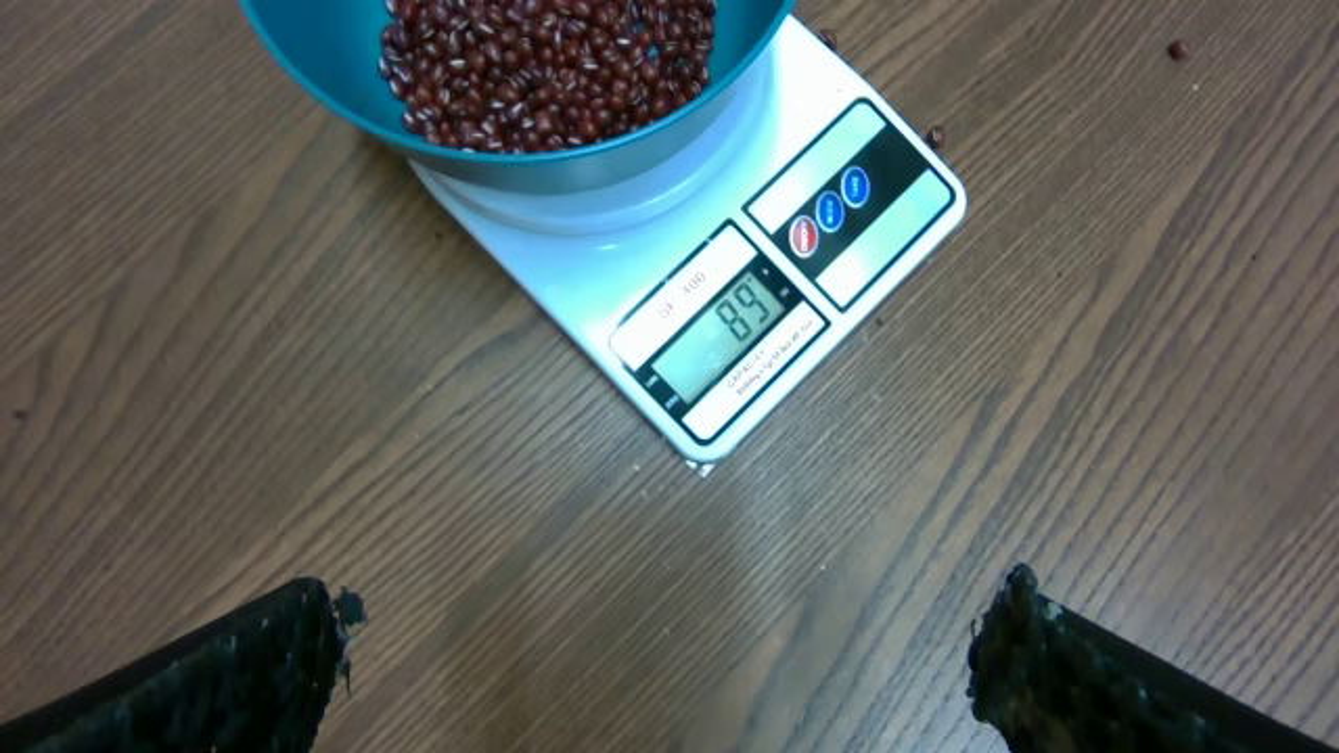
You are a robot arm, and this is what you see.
the display seen at (737, 316) depth from viewpoint	0.254 m.
breadth of the display seen at (737, 316)	0.021 m.
the display seen at (737, 316) overall length	0.051 m.
